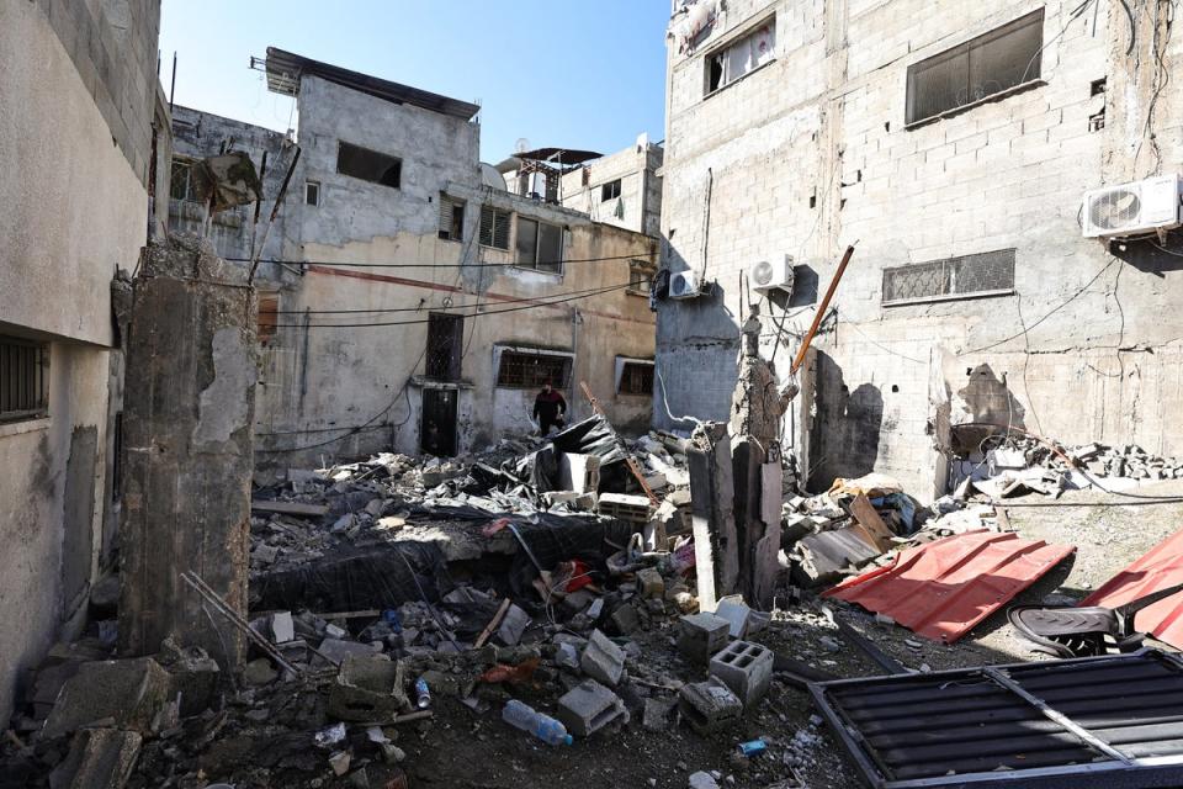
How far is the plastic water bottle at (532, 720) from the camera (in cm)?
345.9
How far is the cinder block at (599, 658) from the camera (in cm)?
399.6
